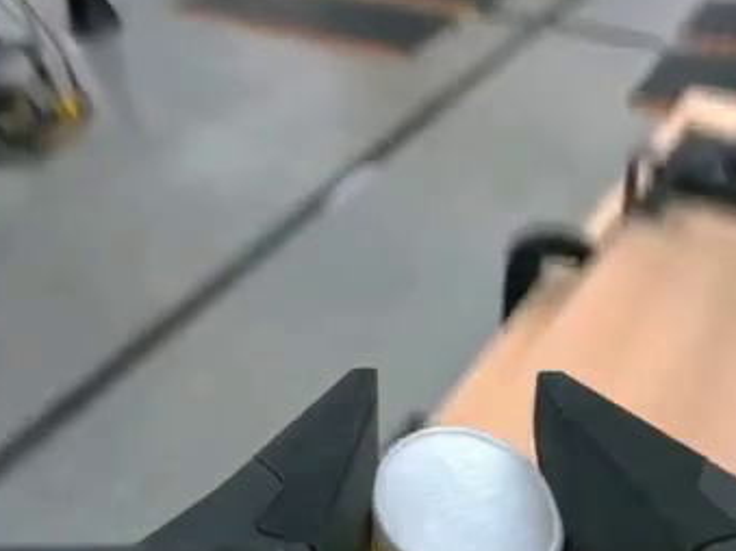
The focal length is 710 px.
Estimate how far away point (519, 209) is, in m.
1.952
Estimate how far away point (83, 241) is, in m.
2.024
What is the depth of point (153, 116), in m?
2.557
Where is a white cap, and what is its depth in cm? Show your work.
Position in the image: (467, 523)
Endpoints: (376, 526), (561, 526)
Span in the image = 561 − 376 = 185 px
Real span ≈ 2.4 cm
Distance from the camera = focal length × real span / span in the image = 710 × 2.4 / 185 = 9.2 cm
